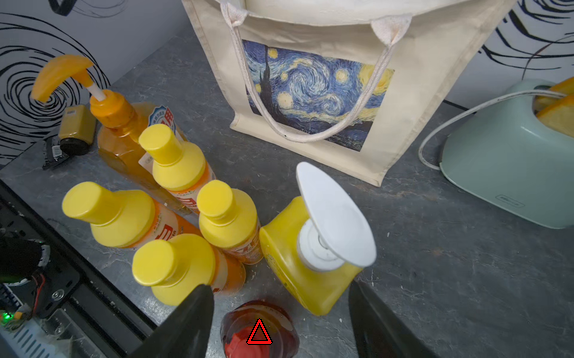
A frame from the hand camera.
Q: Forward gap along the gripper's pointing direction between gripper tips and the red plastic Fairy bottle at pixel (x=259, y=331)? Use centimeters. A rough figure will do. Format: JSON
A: {"estimate_cm": 3}
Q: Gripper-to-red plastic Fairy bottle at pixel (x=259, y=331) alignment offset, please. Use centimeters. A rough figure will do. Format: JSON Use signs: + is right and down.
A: {"right_cm": -2, "down_cm": 8}
